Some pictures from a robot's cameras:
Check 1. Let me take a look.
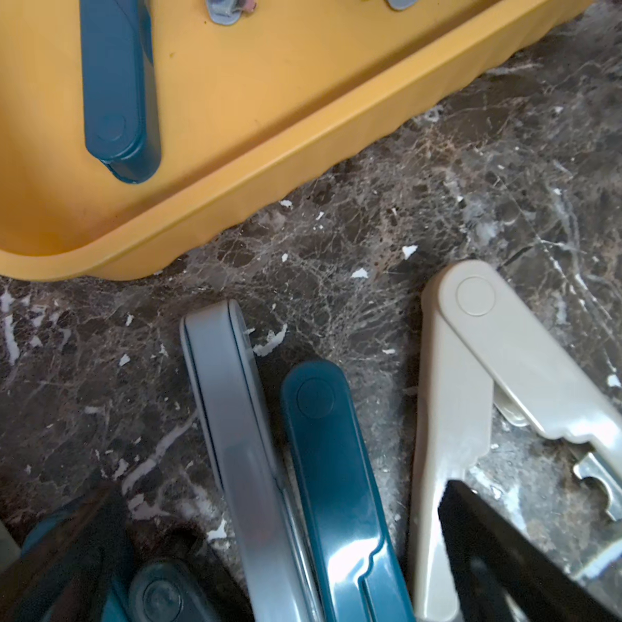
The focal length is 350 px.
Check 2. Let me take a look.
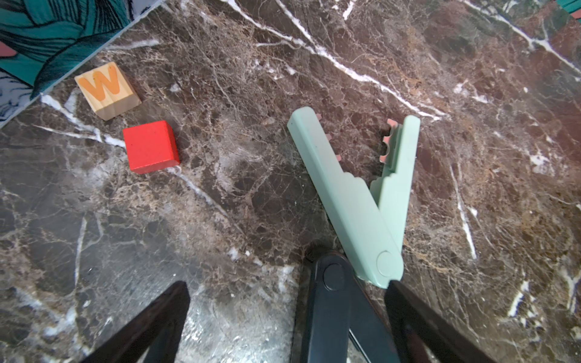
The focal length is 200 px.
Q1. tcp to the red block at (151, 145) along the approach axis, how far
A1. 0.079 m

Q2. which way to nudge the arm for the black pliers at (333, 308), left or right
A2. Right

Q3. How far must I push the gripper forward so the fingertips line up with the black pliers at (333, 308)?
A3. 0.021 m

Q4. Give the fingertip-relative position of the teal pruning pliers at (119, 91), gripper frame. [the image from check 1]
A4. 0.082 m left, 0.097 m up, 0.144 m forward

